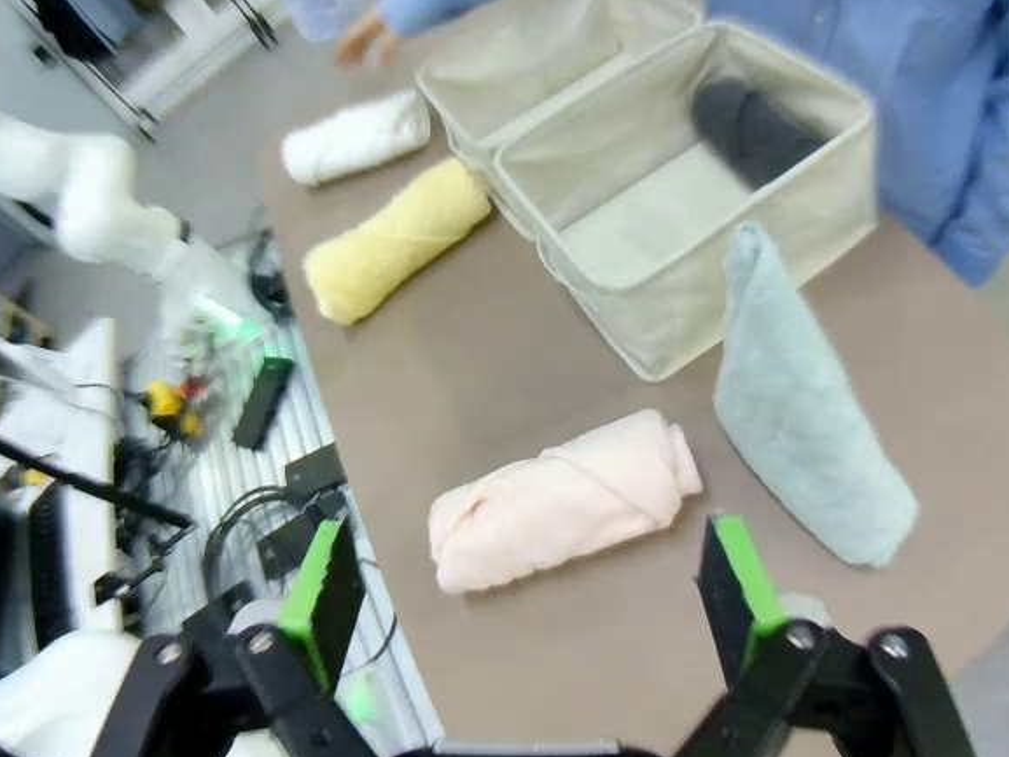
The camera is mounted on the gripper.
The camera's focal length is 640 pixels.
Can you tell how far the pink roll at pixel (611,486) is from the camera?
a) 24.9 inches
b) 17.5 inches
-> b
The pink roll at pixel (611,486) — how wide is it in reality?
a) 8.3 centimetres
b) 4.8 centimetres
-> a
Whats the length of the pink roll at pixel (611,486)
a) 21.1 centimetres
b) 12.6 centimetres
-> a
